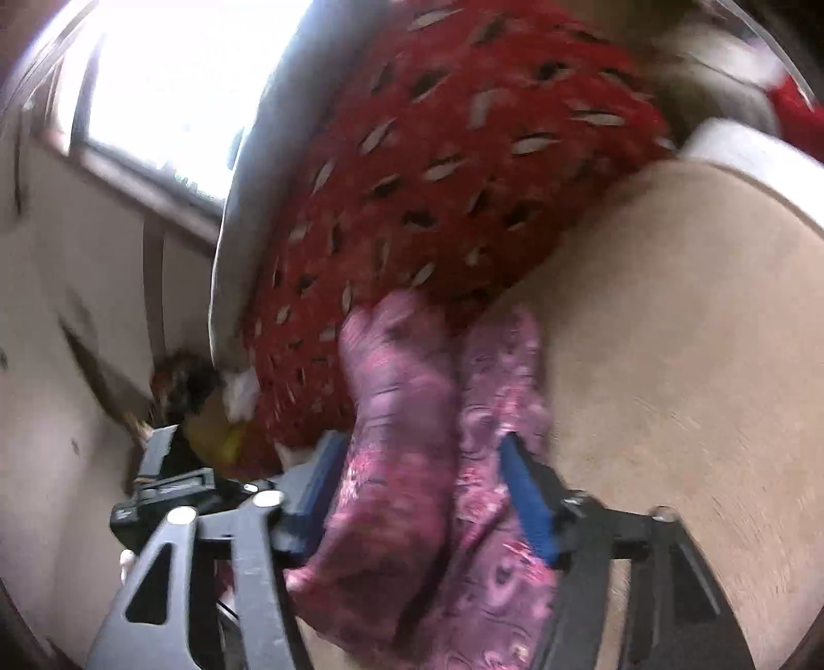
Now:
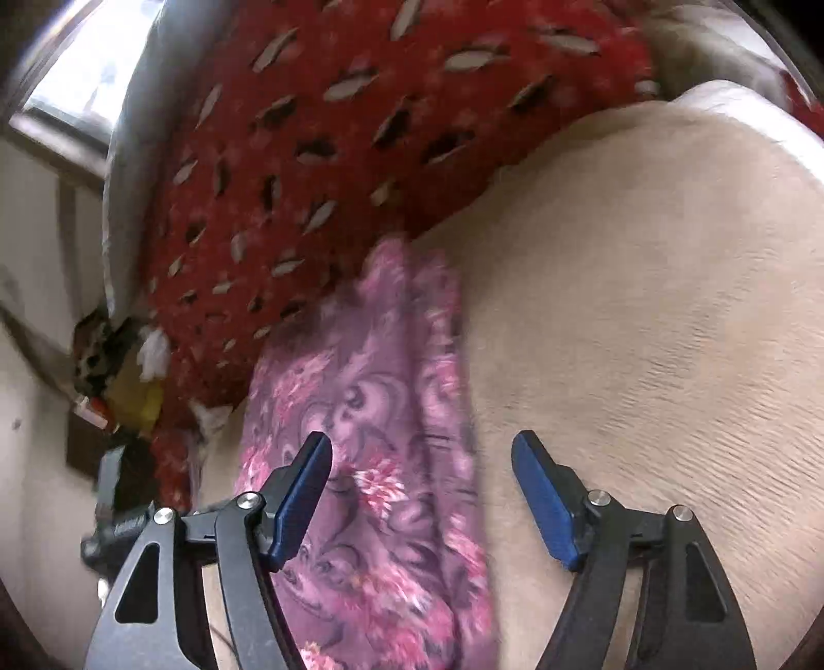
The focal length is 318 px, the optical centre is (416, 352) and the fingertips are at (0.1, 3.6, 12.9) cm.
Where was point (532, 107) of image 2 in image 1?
[580, 179]
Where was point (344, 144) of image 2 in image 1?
[441, 215]
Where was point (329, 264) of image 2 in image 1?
[429, 315]
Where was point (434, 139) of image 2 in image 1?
[510, 211]
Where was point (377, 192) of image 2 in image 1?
[469, 255]
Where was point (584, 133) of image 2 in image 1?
[619, 196]
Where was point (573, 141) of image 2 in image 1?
[612, 204]
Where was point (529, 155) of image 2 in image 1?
[581, 219]
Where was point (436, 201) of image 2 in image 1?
[516, 262]
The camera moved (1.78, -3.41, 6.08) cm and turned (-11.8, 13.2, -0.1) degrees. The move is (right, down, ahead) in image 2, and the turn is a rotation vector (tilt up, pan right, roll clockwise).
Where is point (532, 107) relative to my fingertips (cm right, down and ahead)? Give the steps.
Match in image 1: (580, 179)
Lens distortion: too large to triangulate
Depth by eye ~ 17.8 cm
Right of the camera ~ 8.9 cm
Down from the camera ~ -18.8 cm
From the fingertips = (right, down, depth) - fingertips = (8.9, -18.8, 17.8) - (0.1, 3.6, 12.9) = (8.8, -22.4, 4.9) cm
Between the fingers? no
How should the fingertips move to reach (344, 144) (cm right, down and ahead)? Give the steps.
Match in image 1: (441, 215)
Lens distortion: too large to triangulate
Depth by eye ~ 21.8 cm
Right of the camera ~ -6.0 cm
Down from the camera ~ -17.4 cm
From the fingertips = (right, down, depth) - fingertips = (-6.0, -17.4, 21.8) - (0.1, 3.6, 12.9) = (-6.1, -21.0, 8.9) cm
Between the fingers? no
